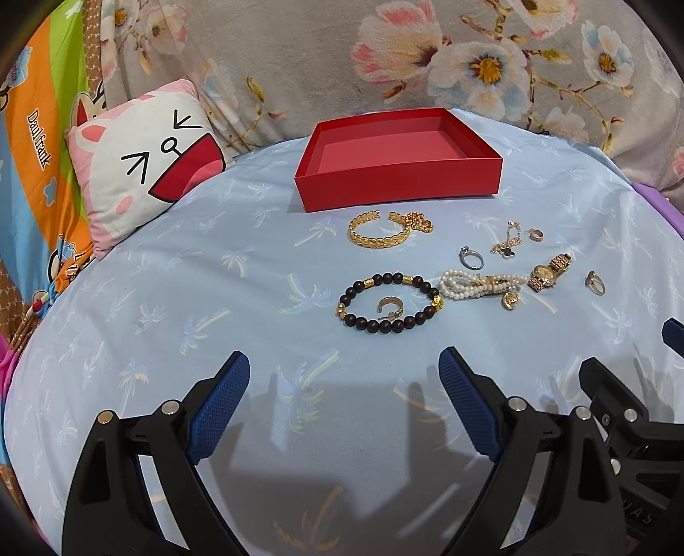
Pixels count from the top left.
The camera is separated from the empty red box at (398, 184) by 27.2 centimetres.
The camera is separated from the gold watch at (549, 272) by 17.1 centimetres.
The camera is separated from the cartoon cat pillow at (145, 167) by 36.7 centimetres.
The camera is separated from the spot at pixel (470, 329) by 15.6 centimetres.
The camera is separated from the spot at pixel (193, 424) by 6.2 centimetres.
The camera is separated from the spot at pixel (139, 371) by 16.0 centimetres.
